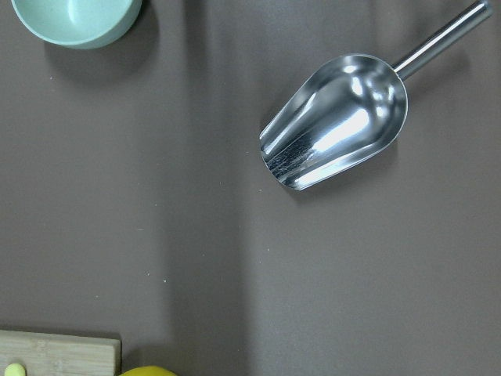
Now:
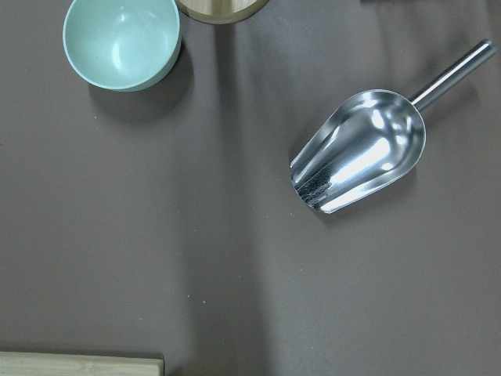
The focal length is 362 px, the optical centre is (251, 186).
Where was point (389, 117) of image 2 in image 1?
[369, 85]
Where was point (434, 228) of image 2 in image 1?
[413, 209]
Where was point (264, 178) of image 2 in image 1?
[232, 150]
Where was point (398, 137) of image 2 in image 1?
[378, 108]
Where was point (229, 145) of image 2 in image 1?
[196, 112]
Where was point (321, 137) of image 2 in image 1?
[295, 105]
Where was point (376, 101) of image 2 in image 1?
[356, 67]
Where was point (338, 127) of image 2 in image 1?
[314, 94]
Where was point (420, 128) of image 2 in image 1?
[402, 99]
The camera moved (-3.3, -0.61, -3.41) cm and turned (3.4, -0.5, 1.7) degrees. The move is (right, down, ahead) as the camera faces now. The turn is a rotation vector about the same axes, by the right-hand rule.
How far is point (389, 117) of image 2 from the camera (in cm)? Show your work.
In image 1: (369, 85)
Lens distortion: small
Without the rotation = (369, 85) rotated by (-3.4, 0.5, -1.7) degrees = (368, 104)
Parallax in x = 368 - 389 = -21 px
Pixels from centre = 368 - 251 = 117 px
Depth = (focal length × move right - pixels from centre × move ahead) / parallax = (362 × (-3.3) - 117 × (-3.41)) / (-21) = (-1194.6 - (-398.97)) / (-21) = -795.63 / (-21) = 37.9 cm
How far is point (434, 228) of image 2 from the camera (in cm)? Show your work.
In image 1: (413, 209)
Lens distortion: small
Without the rotation = (413, 209) rotated by (-3.4, 0.5, -1.7) degrees = (419, 226)
Parallax in x = 419 - 434 = -15 px
Pixels from centre = 419 - 251 = 168 px
Depth = (focal length × move right - pixels from centre × move ahead) / parallax = (362 × (-3.3) - 168 × (-3.41)) / (-15) = (-1194.6 - (-572.88)) / (-15) = -621.72 / (-15) = 41.4 cm
